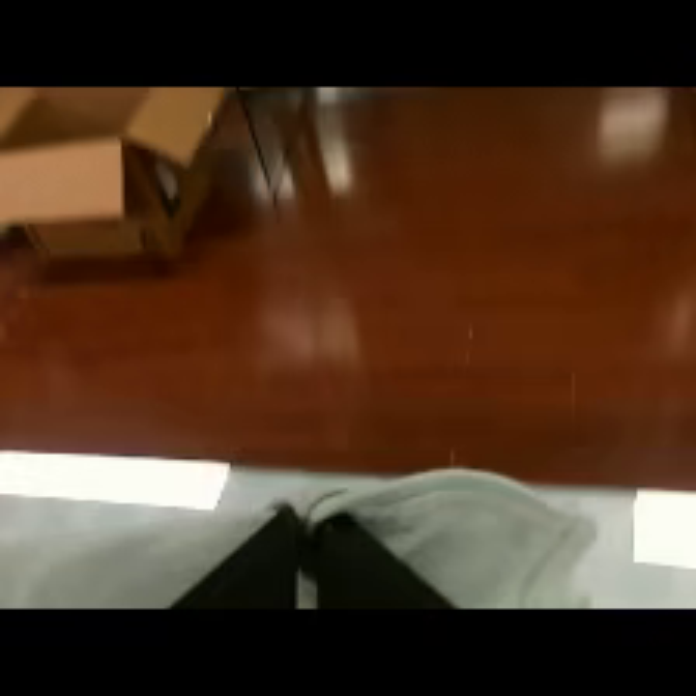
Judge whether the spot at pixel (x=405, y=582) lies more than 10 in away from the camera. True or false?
False
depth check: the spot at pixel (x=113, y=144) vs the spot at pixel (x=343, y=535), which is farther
It's the spot at pixel (x=113, y=144).
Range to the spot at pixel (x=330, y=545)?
It's about 6.6 in away.
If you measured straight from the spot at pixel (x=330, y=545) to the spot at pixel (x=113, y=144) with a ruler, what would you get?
I get 18.0 in.
